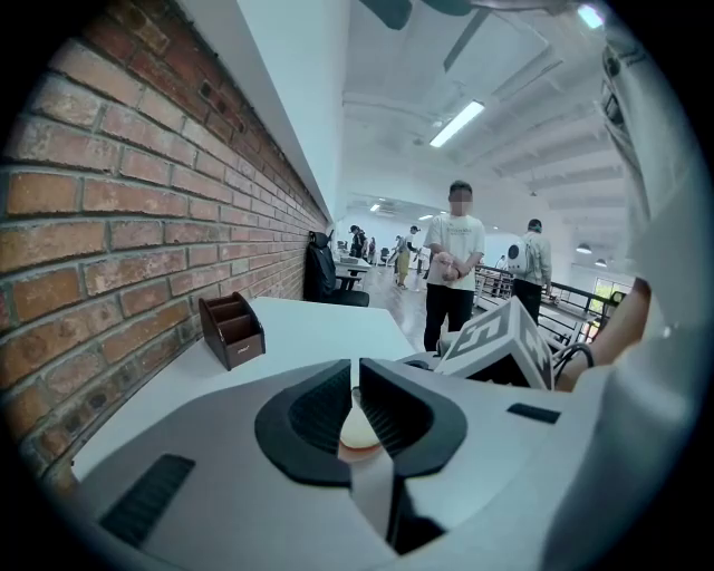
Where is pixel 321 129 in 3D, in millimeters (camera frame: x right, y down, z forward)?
(-211, -970, 842)

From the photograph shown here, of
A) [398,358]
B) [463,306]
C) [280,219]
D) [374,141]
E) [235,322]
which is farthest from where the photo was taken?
[374,141]

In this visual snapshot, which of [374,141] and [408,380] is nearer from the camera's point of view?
[408,380]

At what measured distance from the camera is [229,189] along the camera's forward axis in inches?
15.44

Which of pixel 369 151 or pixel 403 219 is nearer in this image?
pixel 369 151

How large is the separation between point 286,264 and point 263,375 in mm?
855

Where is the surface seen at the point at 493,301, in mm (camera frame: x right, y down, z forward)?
(3586, 509, 3622)

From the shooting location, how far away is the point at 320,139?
878 millimetres

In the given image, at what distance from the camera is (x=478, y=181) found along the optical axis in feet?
10.290

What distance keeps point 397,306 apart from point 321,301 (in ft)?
5.879

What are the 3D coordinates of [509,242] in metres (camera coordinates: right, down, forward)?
(4.354, -1.119, 3.706)

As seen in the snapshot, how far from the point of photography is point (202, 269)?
13.60 inches

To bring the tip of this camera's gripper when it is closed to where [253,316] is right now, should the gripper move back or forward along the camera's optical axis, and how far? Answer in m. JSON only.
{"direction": "forward", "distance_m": 0.247}

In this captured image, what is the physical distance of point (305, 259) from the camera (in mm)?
1608

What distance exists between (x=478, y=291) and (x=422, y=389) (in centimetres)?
487.0

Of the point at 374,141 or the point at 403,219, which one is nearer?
the point at 374,141

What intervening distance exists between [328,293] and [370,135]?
3032 mm

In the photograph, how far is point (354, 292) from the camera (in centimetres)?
198.4

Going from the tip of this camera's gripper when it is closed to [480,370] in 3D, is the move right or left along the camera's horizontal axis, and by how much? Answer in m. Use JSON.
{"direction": "right", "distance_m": 0.067}

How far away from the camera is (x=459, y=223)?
1185 millimetres

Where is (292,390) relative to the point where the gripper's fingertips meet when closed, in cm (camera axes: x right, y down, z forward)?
(-3.4, -0.7, -4.8)

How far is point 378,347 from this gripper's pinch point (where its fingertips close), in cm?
38.5

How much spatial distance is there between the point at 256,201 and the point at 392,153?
3.544 m

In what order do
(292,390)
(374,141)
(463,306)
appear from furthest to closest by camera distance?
(374,141), (463,306), (292,390)

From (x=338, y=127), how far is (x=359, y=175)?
160.6 cm

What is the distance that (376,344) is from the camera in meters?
0.480

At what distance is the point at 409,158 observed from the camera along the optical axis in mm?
2996
